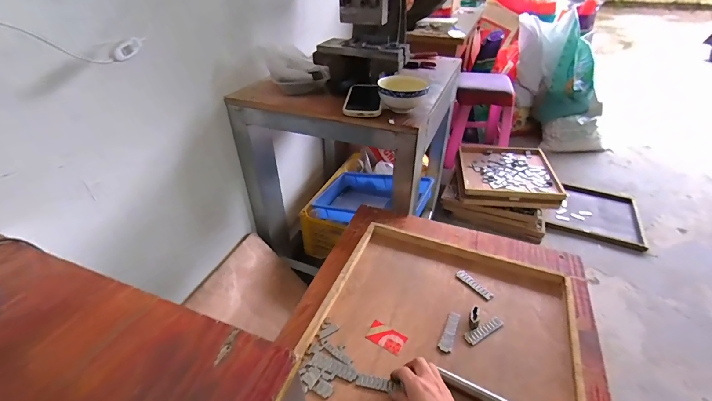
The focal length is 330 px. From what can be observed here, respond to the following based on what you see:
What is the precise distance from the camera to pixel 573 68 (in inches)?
79.77

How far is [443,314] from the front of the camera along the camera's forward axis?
0.57m

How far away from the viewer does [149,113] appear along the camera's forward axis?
645mm

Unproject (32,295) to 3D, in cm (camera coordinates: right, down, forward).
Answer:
(-36.4, 10.7, 37.2)

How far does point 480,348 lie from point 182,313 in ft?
1.43

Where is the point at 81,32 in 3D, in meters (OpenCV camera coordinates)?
(-0.438, -0.269, 0.529)

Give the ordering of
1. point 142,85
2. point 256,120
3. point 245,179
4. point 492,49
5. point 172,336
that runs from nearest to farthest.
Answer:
point 172,336
point 142,85
point 256,120
point 245,179
point 492,49

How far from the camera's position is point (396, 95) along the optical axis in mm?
690

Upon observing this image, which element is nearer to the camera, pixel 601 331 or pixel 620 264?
pixel 601 331

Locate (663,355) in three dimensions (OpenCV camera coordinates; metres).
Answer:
(0.976, 0.491, 1.051)

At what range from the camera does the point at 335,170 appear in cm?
143.7

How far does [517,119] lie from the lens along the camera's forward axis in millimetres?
2262

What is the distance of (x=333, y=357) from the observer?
1.682 ft

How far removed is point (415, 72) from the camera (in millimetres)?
1015

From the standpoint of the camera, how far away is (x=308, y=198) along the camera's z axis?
1.39 metres

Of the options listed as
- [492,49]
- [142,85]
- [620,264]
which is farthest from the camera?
[492,49]

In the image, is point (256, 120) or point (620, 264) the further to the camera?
point (620, 264)

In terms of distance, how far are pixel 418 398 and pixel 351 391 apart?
0.11 metres

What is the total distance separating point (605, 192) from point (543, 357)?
5.286 ft

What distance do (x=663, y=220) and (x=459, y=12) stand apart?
5.075ft

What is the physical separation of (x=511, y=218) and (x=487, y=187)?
0.17 meters

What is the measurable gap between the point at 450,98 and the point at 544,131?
4.634 ft

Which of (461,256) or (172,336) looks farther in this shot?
(461,256)
